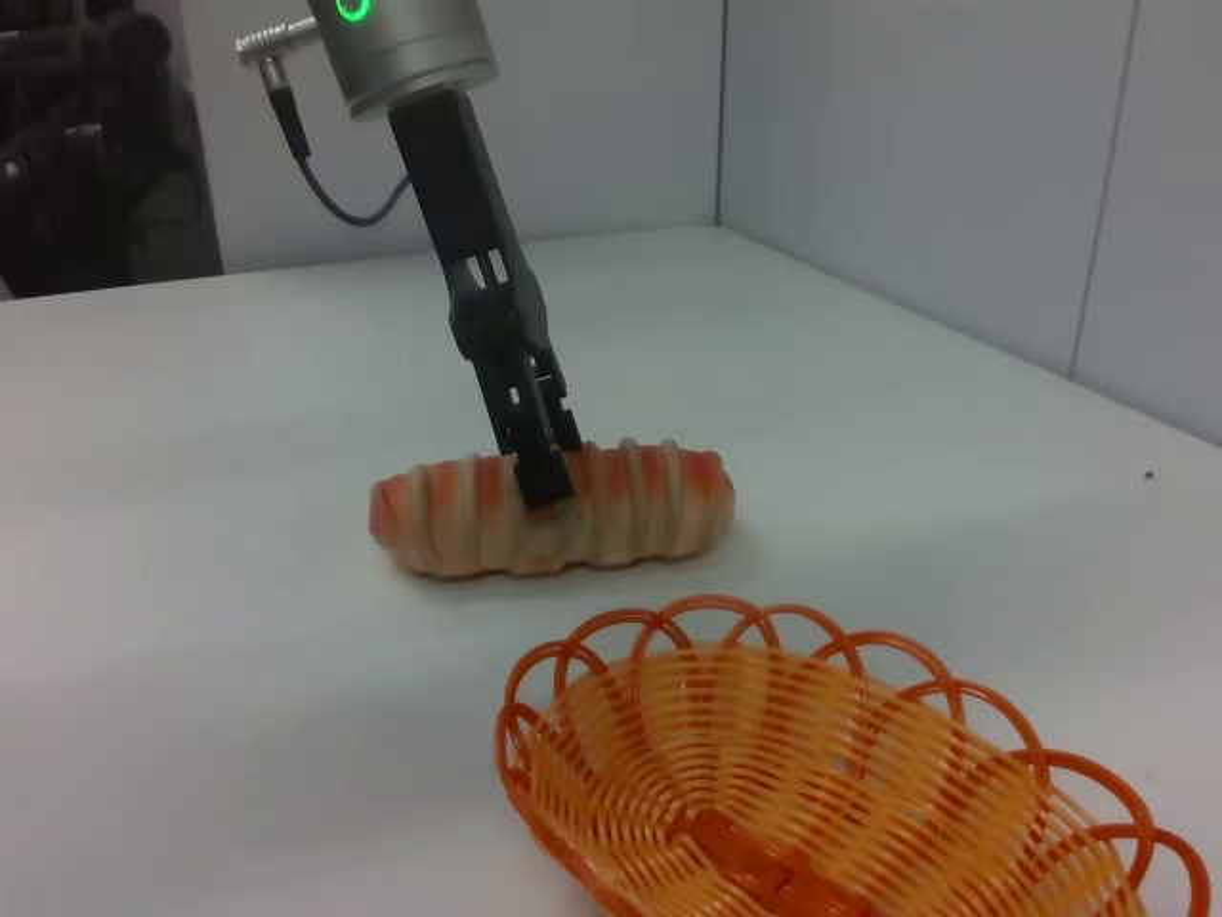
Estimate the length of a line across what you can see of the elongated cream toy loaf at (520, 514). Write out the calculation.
Real span ≈ 14.3 cm
Edge pixels: (371, 529), (734, 493)
Span in the image = sqrt((734 - 371)^2 + (529 - 493)^2) = 365 px
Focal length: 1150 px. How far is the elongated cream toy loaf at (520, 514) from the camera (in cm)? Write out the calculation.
Depth = focal length * real span / span in the image = 1150 * 14.3 / 365 = 45.1 cm
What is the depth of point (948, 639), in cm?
41.6
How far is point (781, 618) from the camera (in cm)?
42.8
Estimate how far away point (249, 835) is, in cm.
32.8
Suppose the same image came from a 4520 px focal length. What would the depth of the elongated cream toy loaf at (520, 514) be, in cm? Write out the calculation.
Depth = focal length * real span / span in the image = 4520 * 14.3 / 365 = 177.1 cm
